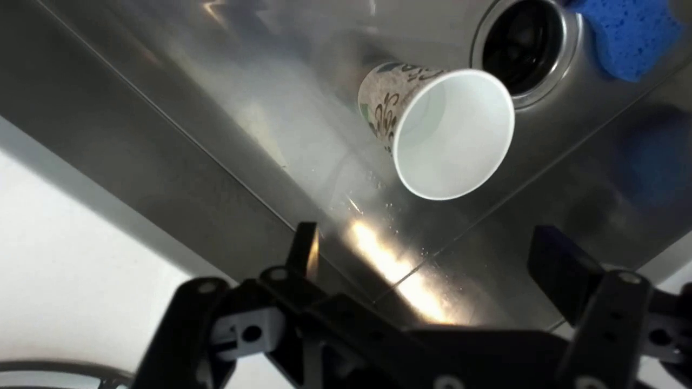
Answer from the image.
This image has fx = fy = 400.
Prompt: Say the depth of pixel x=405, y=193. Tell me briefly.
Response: It's 0.41 metres away.

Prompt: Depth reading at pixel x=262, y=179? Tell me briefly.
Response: Maybe 0.36 metres.

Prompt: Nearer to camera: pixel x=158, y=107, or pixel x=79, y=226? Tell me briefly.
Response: Looks like pixel x=79, y=226.

